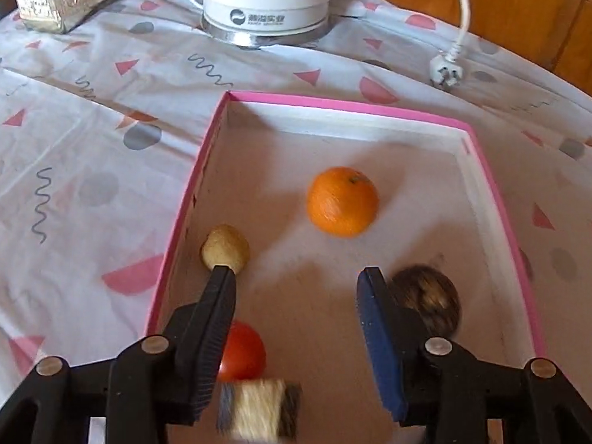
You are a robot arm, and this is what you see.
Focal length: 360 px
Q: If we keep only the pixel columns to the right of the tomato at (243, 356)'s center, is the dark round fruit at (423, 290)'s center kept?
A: yes
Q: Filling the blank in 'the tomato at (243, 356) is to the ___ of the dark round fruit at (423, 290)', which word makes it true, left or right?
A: left
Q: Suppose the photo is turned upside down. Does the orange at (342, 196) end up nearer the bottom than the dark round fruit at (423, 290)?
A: yes
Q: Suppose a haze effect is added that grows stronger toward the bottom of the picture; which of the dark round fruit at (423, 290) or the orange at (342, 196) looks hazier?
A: the dark round fruit
